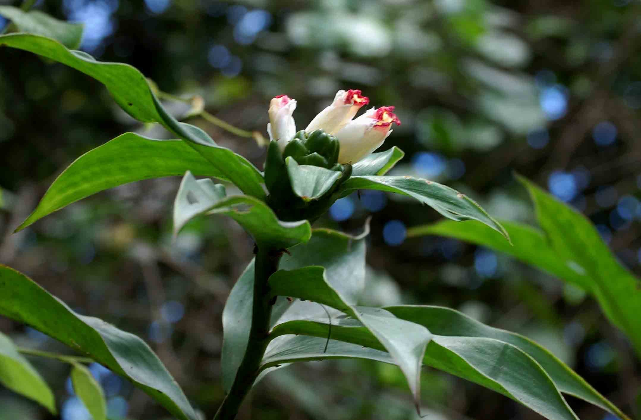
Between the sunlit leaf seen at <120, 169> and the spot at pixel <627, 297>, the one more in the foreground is the sunlit leaf seen at <120, 169>.
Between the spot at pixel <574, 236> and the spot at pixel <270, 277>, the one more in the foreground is the spot at pixel <270, 277>.
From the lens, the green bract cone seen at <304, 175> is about 49.1cm away.
